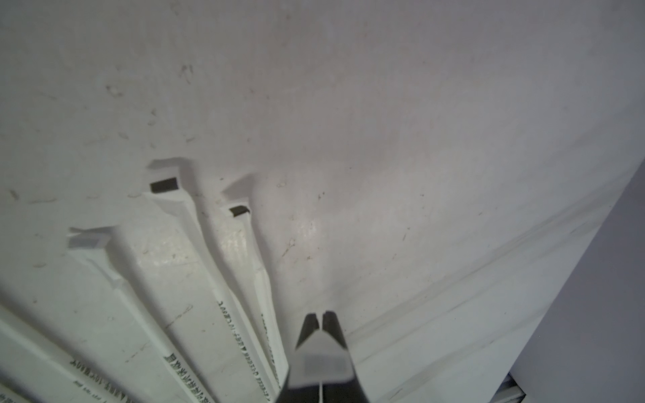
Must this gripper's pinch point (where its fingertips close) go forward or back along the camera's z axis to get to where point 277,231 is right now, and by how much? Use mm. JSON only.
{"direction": "forward", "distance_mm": 23}

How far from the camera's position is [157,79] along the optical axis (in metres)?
0.08

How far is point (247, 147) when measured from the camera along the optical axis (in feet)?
0.32

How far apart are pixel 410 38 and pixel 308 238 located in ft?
0.32

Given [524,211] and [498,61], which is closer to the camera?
[498,61]

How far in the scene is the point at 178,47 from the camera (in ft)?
0.25

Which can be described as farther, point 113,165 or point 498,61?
point 498,61

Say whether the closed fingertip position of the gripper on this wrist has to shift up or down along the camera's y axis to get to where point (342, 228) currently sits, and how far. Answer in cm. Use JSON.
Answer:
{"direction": "up", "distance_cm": 3.4}

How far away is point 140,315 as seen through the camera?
0.368 feet

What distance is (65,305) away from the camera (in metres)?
0.11

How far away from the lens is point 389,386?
23.6cm

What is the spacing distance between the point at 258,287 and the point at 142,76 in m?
0.10

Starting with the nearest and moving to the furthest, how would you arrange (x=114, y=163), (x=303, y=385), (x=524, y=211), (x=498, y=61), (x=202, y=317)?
1. (x=303, y=385)
2. (x=114, y=163)
3. (x=498, y=61)
4. (x=202, y=317)
5. (x=524, y=211)

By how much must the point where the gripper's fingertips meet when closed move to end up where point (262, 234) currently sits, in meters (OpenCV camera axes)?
(-0.030, -0.033, 0.022)

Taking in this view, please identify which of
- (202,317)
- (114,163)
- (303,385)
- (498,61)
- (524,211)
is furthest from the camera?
(524,211)

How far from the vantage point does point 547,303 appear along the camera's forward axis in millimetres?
243

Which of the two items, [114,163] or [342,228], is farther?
[342,228]

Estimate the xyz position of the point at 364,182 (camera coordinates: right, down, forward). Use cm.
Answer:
(2.4, -0.7, 11.9)

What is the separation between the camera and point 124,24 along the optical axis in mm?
71

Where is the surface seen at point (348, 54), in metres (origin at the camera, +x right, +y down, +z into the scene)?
(0.012, -0.053, 0.090)

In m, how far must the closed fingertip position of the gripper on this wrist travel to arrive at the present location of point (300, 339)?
0.02

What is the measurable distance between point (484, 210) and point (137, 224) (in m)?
0.20

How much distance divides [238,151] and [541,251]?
25.3 cm

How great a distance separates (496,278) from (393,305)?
0.10 metres

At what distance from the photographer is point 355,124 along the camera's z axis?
10.4 cm

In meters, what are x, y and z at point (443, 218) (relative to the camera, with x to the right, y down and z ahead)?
(0.080, 0.013, 0.145)

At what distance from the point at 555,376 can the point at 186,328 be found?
46.8 cm
